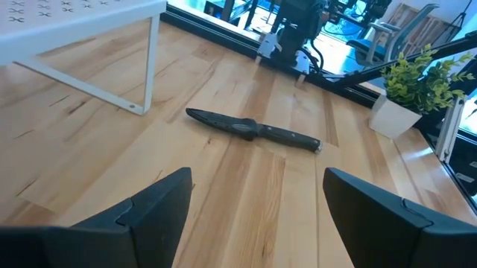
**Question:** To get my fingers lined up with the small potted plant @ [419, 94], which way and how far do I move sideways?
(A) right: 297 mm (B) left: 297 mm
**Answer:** A

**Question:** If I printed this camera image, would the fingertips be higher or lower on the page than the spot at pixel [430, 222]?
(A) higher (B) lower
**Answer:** A

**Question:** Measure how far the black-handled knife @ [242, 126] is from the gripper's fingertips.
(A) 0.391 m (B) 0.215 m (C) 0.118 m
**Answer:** B

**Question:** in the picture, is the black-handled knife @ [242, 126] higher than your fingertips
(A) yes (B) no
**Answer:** A

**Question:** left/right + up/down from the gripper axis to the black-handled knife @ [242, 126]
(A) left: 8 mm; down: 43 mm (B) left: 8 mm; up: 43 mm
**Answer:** A

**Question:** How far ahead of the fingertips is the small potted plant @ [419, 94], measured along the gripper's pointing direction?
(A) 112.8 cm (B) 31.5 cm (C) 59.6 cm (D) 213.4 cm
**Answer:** B

